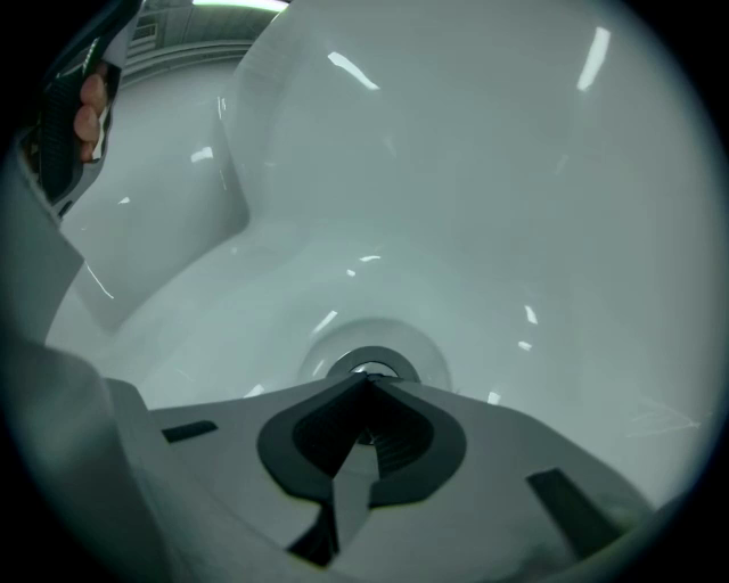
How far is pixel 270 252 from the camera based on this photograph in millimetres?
501

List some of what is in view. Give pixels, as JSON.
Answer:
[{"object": "round chrome drain stopper", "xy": [367, 368]}]
